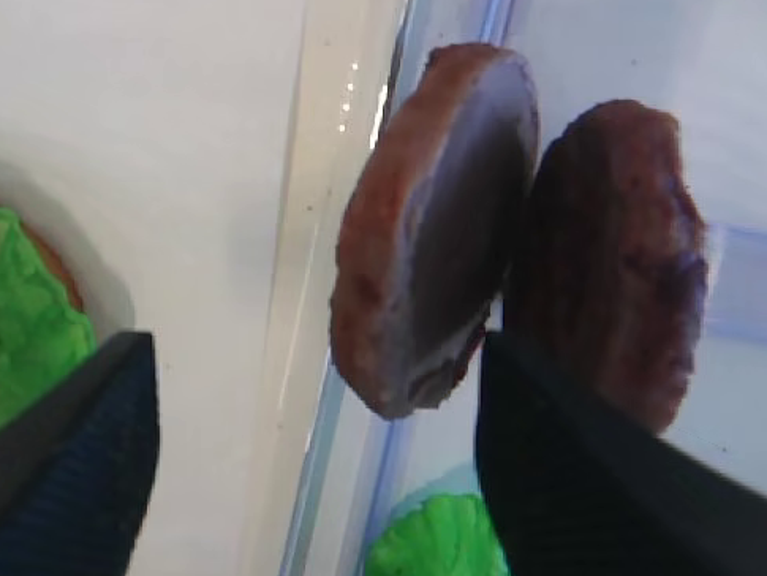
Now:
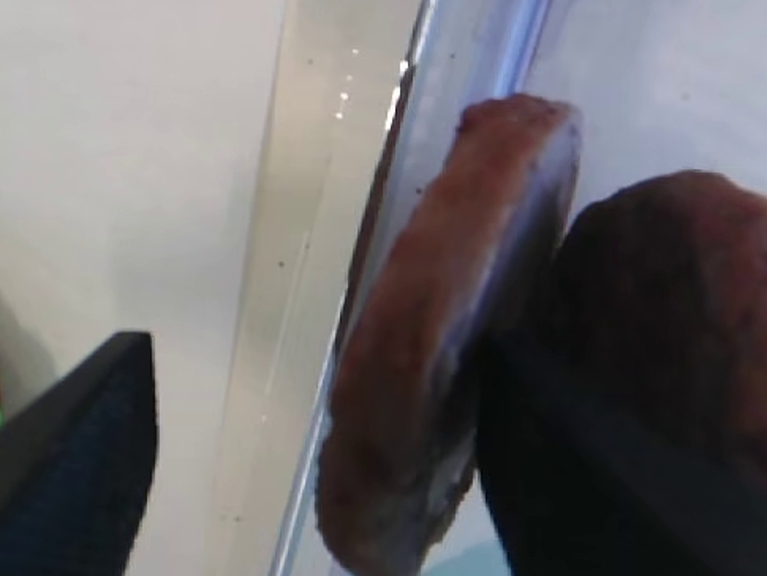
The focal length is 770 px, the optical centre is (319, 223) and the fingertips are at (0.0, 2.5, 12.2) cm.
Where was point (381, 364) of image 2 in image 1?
[368, 217]
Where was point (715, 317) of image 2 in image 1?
[616, 187]
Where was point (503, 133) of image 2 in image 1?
[455, 62]
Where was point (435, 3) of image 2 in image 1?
out of view
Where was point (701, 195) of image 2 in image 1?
[615, 112]
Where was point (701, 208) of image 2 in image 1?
[612, 119]
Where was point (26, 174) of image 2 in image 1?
[109, 140]
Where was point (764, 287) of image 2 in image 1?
[648, 162]
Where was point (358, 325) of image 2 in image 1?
[354, 195]
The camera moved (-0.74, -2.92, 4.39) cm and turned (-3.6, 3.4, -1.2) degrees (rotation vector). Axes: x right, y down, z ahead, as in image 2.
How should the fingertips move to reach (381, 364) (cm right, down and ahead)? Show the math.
Same point in image 1: (368, 217)
Lens distortion: small
With the camera's turn undone = (368, 217) rotated by (3.6, -3.4, 1.2) degrees = (323, 169)
Shift in y = 169 - 364 = -195 px
Pixels from centre = 169 - 223 = -54 px
Depth = (focal length * move down - pixels from centre * move ahead) / shift = (770 * (-2.92) - (-54) * 4.39) / (-195) = (-2248.4 - (-237.06)) / (-195) = -2011.34 / (-195) = 10.3 cm
Right of the camera = (x - centre x) * depth / focal length = (381 - 319) * 10.3 / 770 = 0.8 cm
Down from the camera = (y - centre y) * depth / focal length = (364 - 223) * 10.3 / 770 = 1.9 cm
Offset = (right, down, depth) - fingertips = (0.8, 1.9, 10.3) - (0.0, 2.5, 12.2) = (0.8, -0.6, -1.9) cm
Between the fingers? maybe
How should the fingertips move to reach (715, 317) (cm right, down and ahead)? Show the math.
Same point in image 1: (616, 187)
Lens distortion: small
With the camera's turn undone = (616, 187) rotated by (3.6, -3.4, 1.2) degrees = (567, 145)
Shift in y = 145 - 317 = -172 px
Pixels from centre = 145 - 223 = -78 px
Depth = (focal length * move down - pixels from centre * move ahead) / shift = (770 * (-2.92) - (-78) * 4.39) / (-172) = (-2248.4 - (-342.42)) / (-172) = -1905.98 / (-172) = 11.1 cm
Right of the camera = (x - centre x) * depth / focal length = (715 - 319) * 11.1 / 770 = 5.7 cm
Down from the camera = (y - centre y) * depth / focal length = (317 - 223) * 11.1 / 770 = 1.4 cm
Offset = (right, down, depth) - fingertips = (5.7, 1.4, 11.1) - (0.0, 2.5, 12.2) = (5.7, -1.1, -1.1) cm
Between the fingers? no
